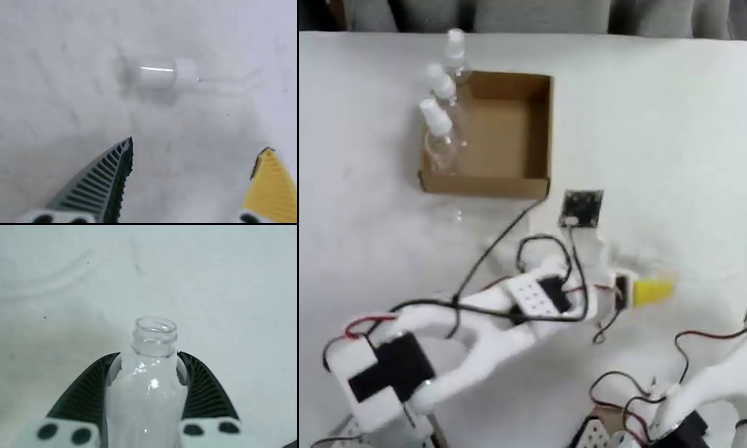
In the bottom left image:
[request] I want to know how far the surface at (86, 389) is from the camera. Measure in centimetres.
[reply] 9.6 centimetres
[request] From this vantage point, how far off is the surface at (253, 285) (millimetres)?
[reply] 180 millimetres
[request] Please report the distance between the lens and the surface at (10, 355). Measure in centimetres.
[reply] 16.7 centimetres
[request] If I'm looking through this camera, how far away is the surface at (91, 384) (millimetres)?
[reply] 101 millimetres
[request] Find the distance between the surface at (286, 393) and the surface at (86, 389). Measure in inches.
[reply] 7.6 inches
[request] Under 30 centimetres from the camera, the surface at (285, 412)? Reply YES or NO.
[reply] YES
